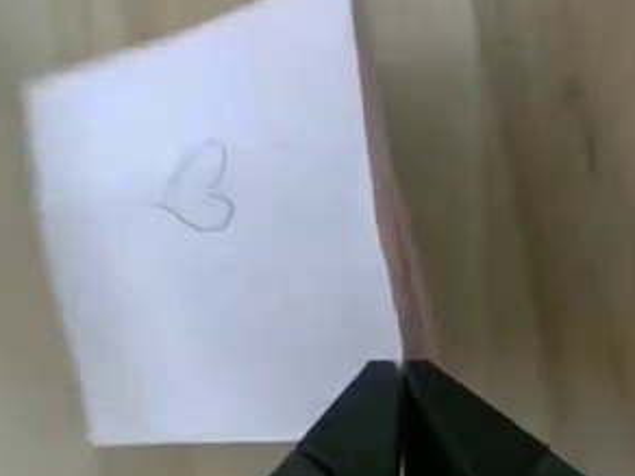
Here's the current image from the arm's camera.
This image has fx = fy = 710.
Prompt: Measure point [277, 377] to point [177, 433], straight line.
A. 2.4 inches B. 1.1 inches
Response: B

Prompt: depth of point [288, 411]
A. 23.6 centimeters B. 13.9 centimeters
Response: B

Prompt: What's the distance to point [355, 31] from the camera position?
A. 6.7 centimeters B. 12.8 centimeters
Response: B

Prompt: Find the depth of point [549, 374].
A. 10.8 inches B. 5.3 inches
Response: B

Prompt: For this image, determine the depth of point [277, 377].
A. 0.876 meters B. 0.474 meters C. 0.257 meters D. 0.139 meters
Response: D

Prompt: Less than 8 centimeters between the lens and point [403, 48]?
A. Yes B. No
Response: B

